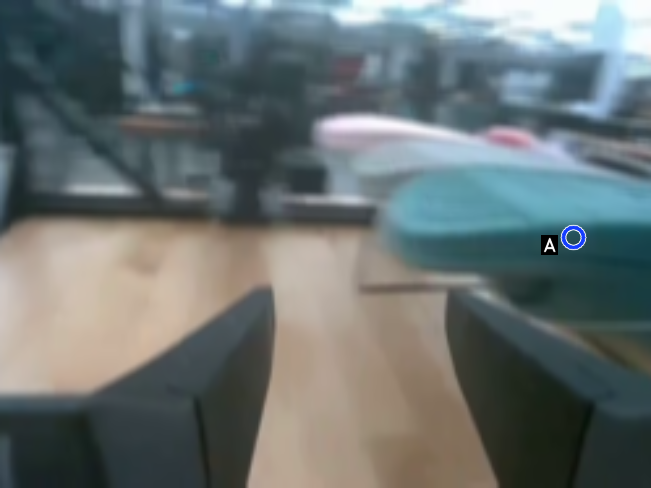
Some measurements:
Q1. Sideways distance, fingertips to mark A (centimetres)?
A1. 8.6 centimetres to the right

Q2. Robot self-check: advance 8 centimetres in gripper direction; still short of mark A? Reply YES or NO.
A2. NO

